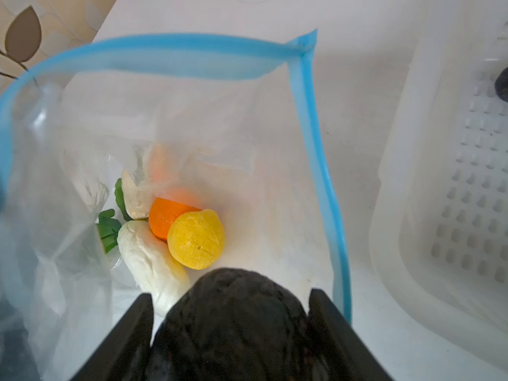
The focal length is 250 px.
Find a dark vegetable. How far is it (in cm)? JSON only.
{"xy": [231, 340], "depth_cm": 6.7}
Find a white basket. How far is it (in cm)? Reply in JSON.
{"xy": [473, 231], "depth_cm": 19.7}
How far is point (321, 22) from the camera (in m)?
0.332
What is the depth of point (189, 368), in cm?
6.5
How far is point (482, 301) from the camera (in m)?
0.182
